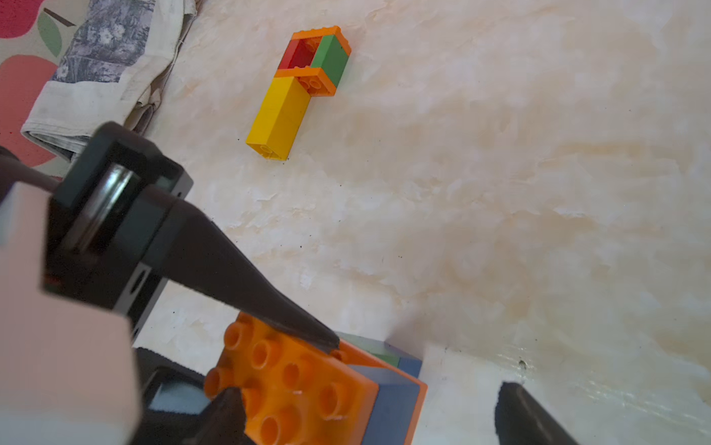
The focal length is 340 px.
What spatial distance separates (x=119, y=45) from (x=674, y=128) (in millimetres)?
736

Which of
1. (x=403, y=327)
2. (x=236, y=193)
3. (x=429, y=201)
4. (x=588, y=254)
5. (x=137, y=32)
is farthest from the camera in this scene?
(x=137, y=32)

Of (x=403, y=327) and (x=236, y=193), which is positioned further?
(x=236, y=193)

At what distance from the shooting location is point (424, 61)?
32.2cm

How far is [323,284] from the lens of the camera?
0.949 ft

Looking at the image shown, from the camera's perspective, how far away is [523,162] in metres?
0.244

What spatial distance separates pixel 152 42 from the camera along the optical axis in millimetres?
571

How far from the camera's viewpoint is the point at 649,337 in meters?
0.180

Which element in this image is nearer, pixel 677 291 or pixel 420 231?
pixel 677 291

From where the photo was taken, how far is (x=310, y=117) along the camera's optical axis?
0.370 metres

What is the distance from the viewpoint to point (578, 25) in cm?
25.9

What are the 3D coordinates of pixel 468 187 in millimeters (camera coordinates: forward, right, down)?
(257, 87, -26)

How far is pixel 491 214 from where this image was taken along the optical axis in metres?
0.242

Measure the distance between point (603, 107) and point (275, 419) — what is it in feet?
0.879

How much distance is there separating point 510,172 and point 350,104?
0.177 m

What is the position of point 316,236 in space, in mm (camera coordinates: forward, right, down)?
(310, -35, 11)

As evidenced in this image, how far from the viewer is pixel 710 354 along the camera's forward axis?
167 millimetres

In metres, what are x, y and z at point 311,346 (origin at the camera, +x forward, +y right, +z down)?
(0.129, -0.016, 0.043)

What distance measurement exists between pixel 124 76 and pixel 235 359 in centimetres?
57.5

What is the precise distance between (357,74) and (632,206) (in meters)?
0.268

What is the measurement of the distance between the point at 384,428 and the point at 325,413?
0.084 ft

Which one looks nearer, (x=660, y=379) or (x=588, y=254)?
(x=660, y=379)

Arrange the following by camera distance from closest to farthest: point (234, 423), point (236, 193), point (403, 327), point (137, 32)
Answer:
1. point (234, 423)
2. point (403, 327)
3. point (236, 193)
4. point (137, 32)
